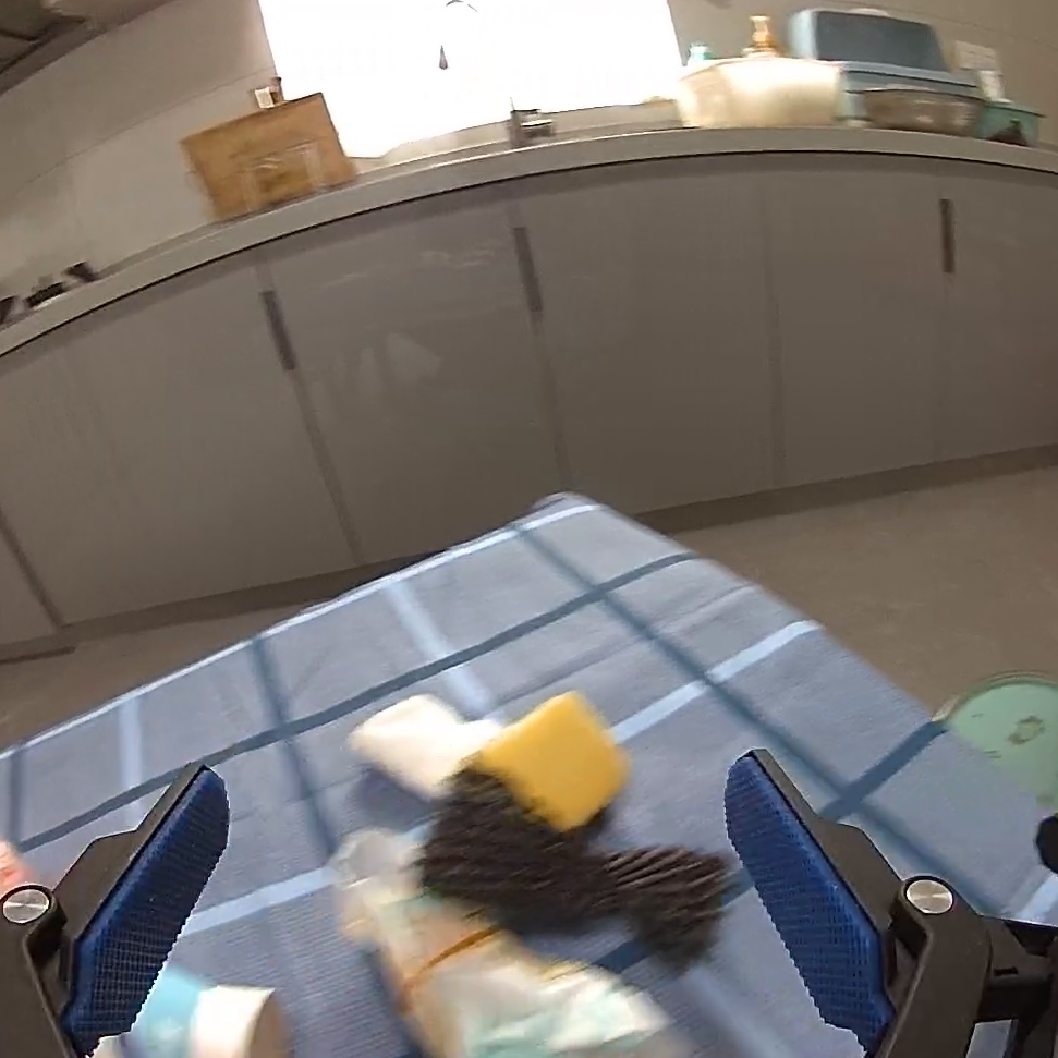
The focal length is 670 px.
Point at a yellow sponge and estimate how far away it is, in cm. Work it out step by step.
Location: (560, 758)
Edge pixels: (514, 723), (593, 821)
Size in pixels = √((593 − 514)² + (821 − 723)²) = 126 px
True size ≈ 5.5 cm
Depth = focal length × true size / size in pixels = 670 × 5.5 / 126 = 29.2 cm
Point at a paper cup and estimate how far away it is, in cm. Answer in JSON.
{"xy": [218, 1047], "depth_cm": 18.3}
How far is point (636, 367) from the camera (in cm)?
112.5
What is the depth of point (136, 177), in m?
1.359
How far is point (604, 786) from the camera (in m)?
0.281
